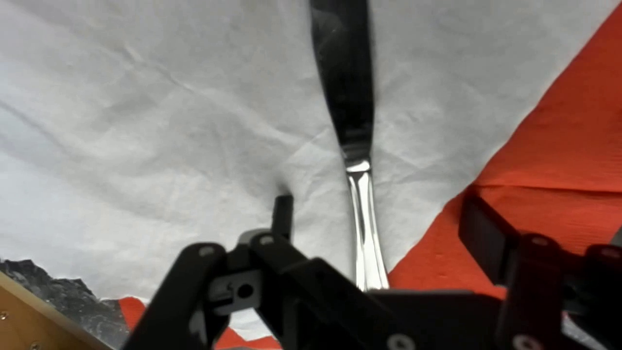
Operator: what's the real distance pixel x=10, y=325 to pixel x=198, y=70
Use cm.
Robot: 46 centimeters.
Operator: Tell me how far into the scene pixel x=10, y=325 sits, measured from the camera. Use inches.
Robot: 16 inches.
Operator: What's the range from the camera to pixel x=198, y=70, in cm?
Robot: 13 centimeters.
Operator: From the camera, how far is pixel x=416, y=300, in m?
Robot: 0.09 meters.
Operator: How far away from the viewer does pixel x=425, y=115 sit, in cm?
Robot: 14 centimeters.
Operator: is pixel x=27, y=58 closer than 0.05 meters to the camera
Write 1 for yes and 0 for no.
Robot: 0
